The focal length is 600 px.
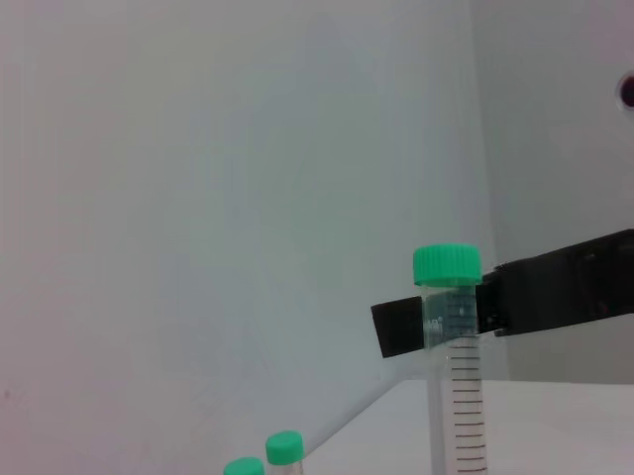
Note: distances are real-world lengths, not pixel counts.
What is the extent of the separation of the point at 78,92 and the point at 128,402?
220 millimetres

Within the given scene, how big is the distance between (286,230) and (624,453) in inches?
14.01

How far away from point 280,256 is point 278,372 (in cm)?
11.2

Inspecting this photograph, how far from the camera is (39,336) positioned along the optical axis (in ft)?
1.247

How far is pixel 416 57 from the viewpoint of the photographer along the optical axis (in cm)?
93.2

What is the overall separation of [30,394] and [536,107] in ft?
3.051

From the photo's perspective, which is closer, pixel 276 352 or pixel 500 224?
pixel 276 352

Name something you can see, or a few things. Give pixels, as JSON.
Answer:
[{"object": "tube", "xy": [452, 336]}]

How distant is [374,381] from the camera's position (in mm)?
724

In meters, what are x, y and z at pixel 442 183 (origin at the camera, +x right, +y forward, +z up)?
(0.211, 0.967, 0.091)

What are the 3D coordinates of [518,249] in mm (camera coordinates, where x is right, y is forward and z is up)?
(366, 1069, -17)

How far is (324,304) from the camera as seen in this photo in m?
0.652

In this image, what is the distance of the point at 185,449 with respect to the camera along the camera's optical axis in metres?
0.468

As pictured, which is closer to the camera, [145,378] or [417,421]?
[145,378]

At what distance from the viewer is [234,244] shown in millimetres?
540

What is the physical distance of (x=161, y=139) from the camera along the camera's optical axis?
1.581 feet

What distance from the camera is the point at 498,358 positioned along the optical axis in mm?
1046

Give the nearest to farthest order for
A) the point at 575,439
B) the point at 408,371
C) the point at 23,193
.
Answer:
1. the point at 23,193
2. the point at 575,439
3. the point at 408,371
